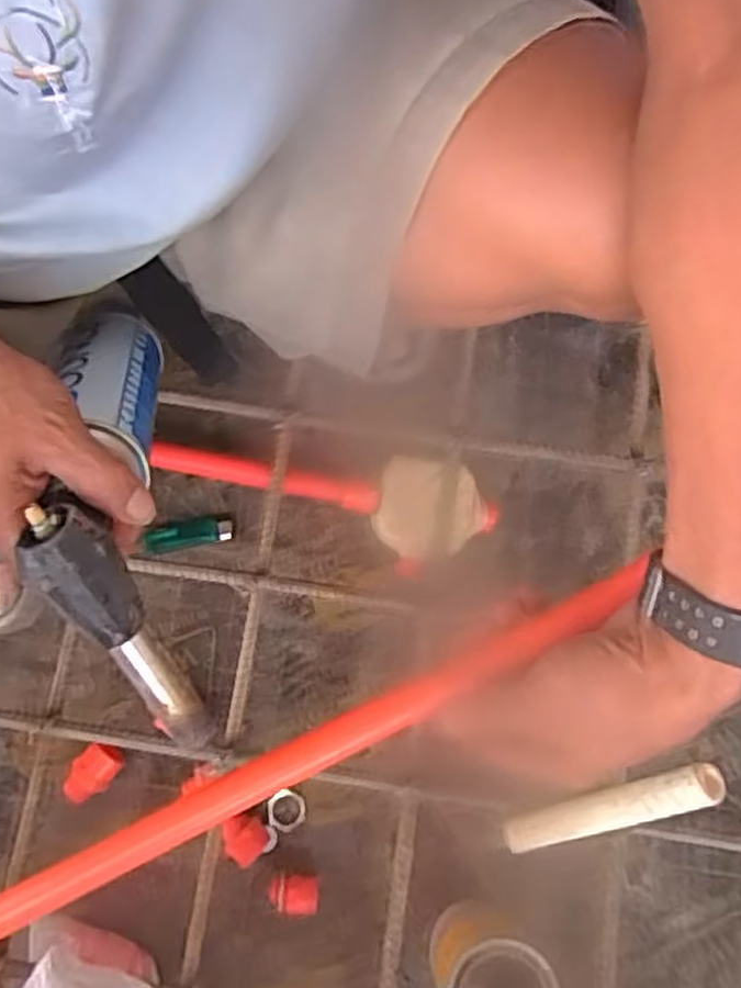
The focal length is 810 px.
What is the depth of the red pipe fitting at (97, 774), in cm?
70.2
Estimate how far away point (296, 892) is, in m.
0.677
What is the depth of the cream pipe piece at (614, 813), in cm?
57.3
